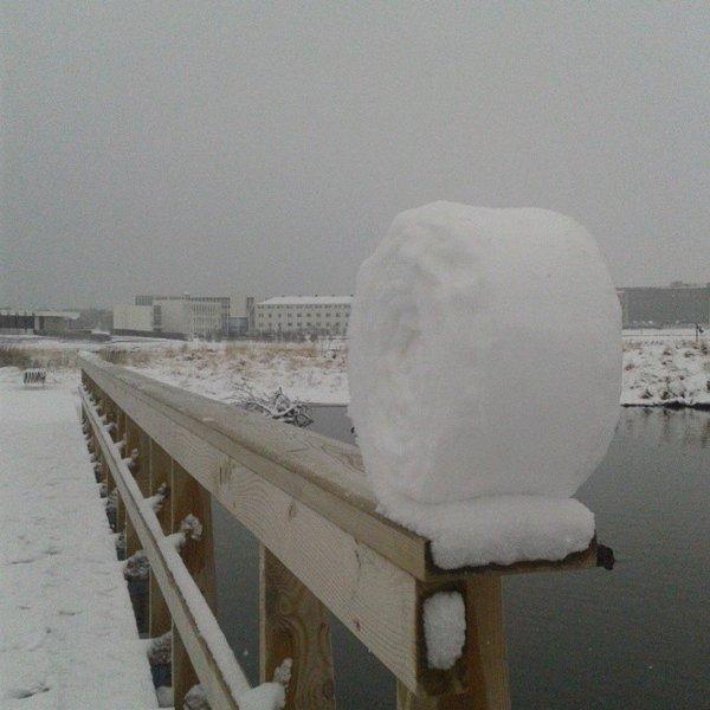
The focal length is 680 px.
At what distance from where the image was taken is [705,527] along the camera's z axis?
7.23m

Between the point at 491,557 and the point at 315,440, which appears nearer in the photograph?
the point at 491,557

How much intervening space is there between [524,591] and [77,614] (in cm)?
399

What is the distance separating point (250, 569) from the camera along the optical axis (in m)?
6.41

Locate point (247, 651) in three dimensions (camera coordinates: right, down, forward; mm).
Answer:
(-770, 2132, 4918)

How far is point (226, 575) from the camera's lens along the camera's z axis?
6.30 m

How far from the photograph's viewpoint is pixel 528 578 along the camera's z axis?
624 centimetres

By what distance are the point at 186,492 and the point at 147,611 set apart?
181 centimetres

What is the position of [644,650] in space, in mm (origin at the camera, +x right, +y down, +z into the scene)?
(2142, 2185, 5062)

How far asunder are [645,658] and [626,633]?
274 millimetres

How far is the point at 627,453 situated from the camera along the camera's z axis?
11070 millimetres

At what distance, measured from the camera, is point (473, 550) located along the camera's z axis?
72 cm

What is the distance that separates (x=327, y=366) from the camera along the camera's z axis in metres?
28.2

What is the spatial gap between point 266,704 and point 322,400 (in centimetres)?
1853

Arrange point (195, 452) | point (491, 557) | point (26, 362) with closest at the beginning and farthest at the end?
point (491, 557) < point (195, 452) < point (26, 362)

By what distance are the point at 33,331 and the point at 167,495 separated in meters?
84.4

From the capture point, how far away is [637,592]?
5848 mm

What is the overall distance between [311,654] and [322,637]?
0.16 feet

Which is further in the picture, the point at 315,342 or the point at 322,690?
the point at 315,342

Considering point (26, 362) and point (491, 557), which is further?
point (26, 362)

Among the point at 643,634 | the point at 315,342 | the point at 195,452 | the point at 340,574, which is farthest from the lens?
the point at 315,342

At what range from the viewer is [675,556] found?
652cm

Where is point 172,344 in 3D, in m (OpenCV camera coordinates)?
(-13.28, -0.73, 49.69)
